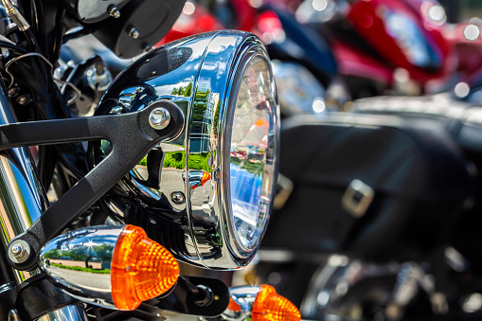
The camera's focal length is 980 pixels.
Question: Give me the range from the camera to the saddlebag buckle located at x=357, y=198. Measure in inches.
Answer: Around 60.9 inches.

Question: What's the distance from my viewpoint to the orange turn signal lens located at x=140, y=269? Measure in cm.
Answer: Roughly 79.8 centimetres from the viewpoint.

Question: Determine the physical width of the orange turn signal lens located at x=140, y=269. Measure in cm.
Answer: It's about 6.3 centimetres across.

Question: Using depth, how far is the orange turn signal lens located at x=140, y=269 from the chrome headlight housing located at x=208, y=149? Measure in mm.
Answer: approx 120 millimetres

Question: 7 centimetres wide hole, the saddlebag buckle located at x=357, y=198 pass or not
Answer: Yep.

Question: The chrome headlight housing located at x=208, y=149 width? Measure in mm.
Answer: Close to 206 millimetres.

